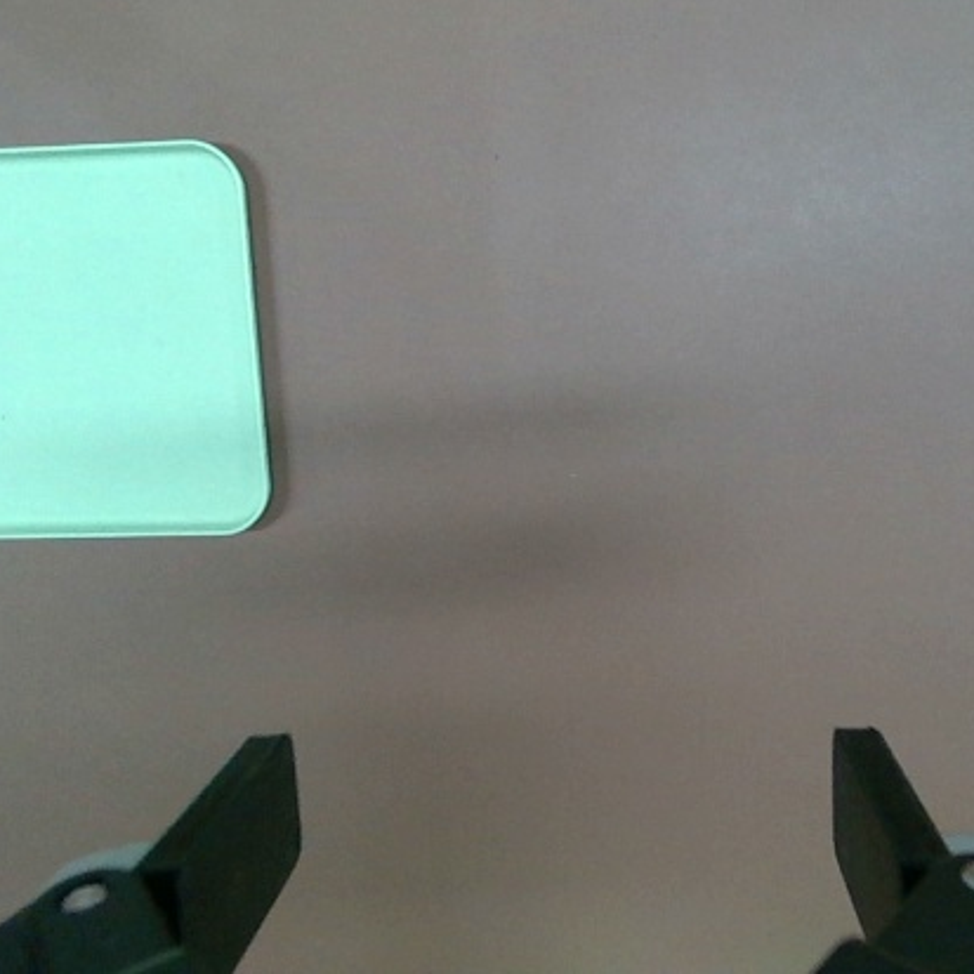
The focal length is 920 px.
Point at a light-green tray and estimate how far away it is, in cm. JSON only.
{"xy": [67, 385], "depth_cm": 62.6}
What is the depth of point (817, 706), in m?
0.633
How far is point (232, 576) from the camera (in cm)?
64.3
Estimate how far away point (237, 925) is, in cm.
12.7
